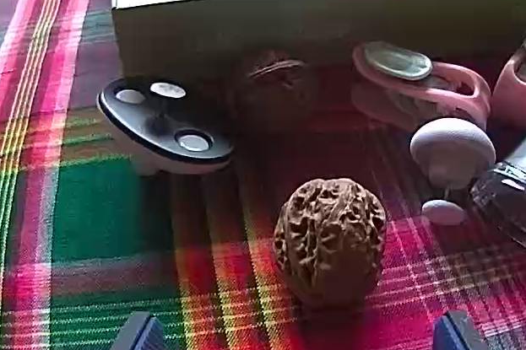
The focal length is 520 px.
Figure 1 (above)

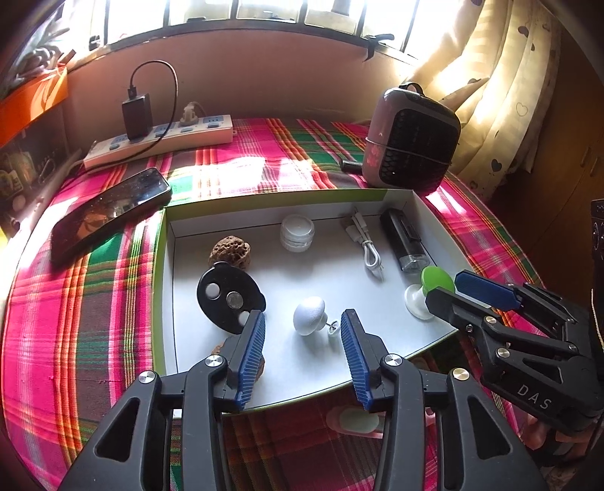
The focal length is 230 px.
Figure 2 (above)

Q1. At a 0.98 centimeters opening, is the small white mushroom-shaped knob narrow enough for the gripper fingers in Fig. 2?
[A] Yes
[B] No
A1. B

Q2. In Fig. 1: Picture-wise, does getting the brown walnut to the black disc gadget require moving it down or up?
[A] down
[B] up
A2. B

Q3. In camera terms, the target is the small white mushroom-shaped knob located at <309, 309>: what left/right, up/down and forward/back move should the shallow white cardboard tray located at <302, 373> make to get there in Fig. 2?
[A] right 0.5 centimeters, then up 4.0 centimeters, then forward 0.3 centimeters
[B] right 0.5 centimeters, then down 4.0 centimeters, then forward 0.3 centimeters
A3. A

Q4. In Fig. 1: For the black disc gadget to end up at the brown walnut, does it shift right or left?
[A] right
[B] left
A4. A

